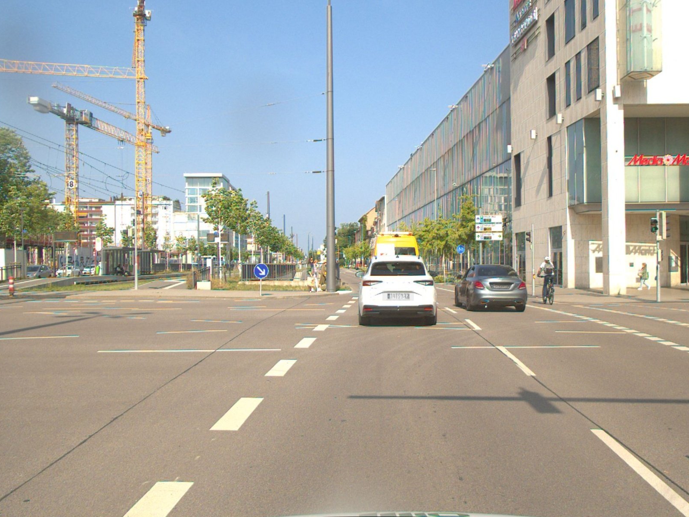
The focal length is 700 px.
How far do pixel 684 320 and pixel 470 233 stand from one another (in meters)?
34.8

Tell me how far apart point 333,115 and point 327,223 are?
17.2 ft

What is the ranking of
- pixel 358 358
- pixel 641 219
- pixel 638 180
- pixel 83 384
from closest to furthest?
pixel 83 384 < pixel 358 358 < pixel 638 180 < pixel 641 219

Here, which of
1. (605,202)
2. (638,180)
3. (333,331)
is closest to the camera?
(333,331)

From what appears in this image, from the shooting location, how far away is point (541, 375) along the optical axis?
9066 mm

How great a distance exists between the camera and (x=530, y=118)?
47189 mm

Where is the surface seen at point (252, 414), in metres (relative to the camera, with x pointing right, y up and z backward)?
(-0.90, -1.47, -6.93)

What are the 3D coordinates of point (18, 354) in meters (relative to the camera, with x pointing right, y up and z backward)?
(-5.21, -1.46, -11.39)

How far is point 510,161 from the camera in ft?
170

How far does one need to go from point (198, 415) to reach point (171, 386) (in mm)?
1730

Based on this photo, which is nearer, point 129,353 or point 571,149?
point 129,353

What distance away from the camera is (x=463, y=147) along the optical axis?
231ft

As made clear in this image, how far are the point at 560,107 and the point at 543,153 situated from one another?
3.84 m

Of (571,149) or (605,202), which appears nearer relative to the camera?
(605,202)

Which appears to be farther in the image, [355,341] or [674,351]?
[355,341]

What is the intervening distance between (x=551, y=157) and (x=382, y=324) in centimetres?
3002

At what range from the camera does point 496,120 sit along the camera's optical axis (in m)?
56.9

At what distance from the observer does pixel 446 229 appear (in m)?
61.2

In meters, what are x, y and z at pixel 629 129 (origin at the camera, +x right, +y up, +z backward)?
(15.67, 6.72, -37.46)

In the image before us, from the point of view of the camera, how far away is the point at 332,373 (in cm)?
936

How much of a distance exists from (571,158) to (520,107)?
10763mm

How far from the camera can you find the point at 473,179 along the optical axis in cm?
6515

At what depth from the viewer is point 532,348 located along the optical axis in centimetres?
1165
